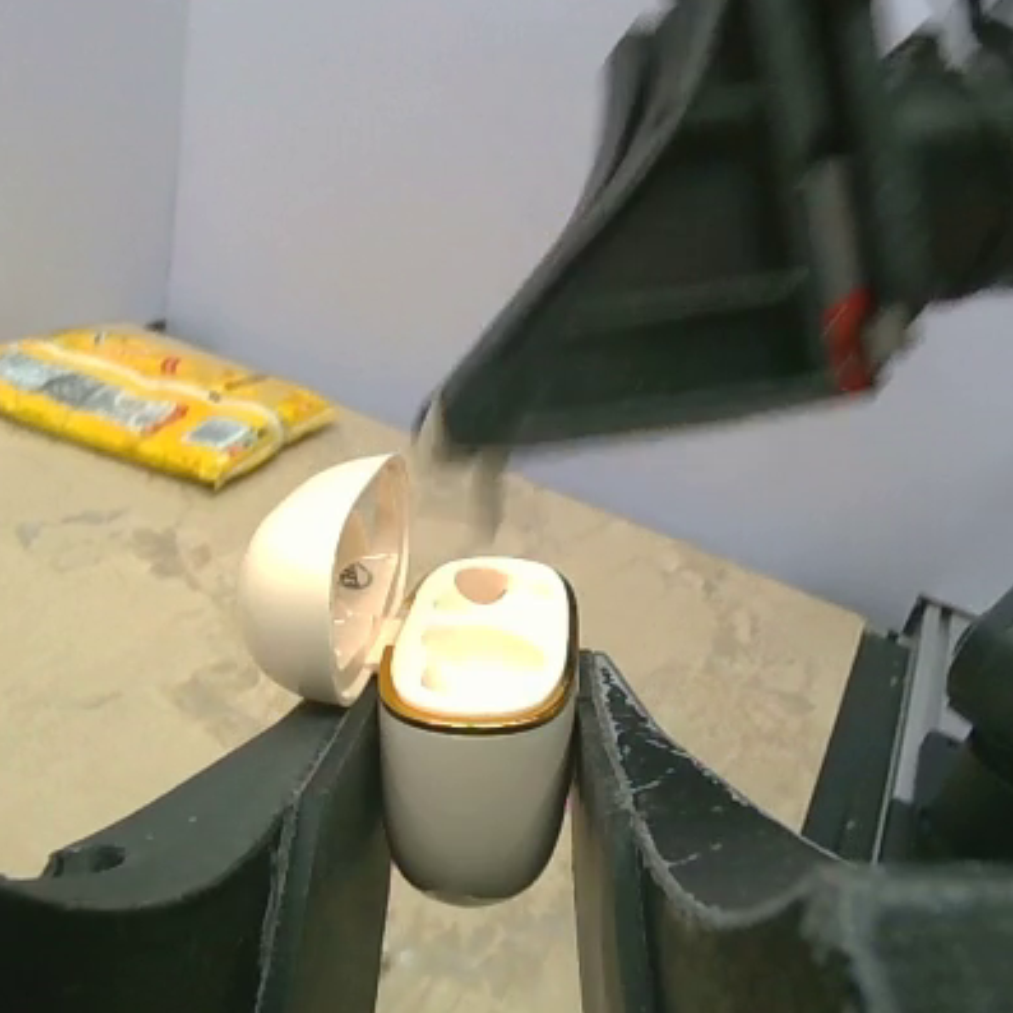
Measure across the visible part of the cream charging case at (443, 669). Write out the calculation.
True span ~ 5.1 cm
Edge pixels: (311, 477), (558, 834)
Apparent span = sqrt((558 - 311)**2 + (834 - 477)**2) = 434 px
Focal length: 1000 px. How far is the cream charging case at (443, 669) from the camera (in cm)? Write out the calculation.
Depth = focal length * true span / apparent span = 1000 * 5.1 / 434 = 11.8 cm
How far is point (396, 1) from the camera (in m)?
0.77
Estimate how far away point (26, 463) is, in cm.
63.5
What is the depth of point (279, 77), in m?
0.83
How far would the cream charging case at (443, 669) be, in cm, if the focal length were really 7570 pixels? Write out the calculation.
Depth = focal length * true span / apparent span = 7570 * 5.1 / 434 = 89.0 cm
